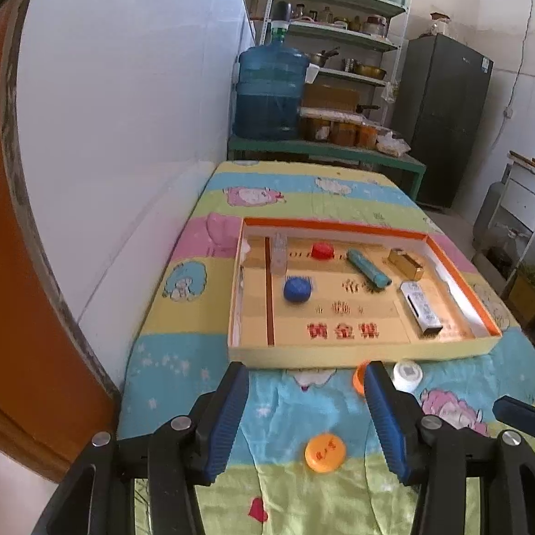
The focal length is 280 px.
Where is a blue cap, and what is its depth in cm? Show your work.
Position in the image: (296, 290)
Edges: (295, 304), (299, 276)
Size in pixels = √((299 - 295)² + (304 - 276)²) = 28 px
Actual size ≈ 3.1 cm
Distance from the camera = focal length · actual size / size in pixels = 280 · 3.1 / 28 = 31.0 cm
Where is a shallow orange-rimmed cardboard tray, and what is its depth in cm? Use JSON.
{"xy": [357, 356], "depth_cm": 24.7}
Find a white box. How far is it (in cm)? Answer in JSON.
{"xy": [422, 307], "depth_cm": 32.2}
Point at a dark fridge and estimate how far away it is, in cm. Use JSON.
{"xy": [442, 116], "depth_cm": 164.1}
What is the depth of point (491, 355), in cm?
29.5
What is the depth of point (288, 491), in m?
0.167
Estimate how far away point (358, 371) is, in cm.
24.5
